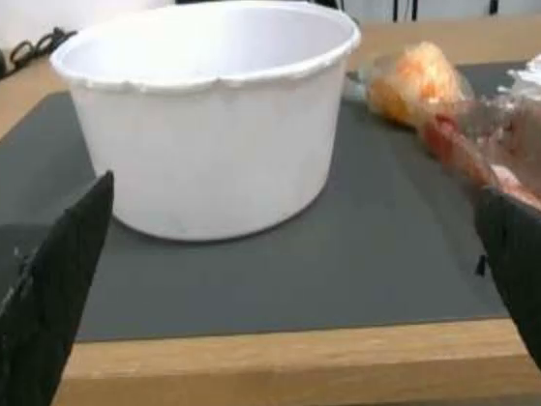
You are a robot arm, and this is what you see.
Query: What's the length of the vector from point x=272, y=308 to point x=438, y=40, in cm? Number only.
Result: 57.3
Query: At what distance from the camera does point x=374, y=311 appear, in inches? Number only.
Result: 10.9
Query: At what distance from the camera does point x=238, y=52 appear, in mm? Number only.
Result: 465
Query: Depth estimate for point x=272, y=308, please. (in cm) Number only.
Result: 28.3
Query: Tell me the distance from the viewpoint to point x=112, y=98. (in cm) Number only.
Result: 28.7
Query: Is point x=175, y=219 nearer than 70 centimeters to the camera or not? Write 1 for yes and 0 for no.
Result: 1
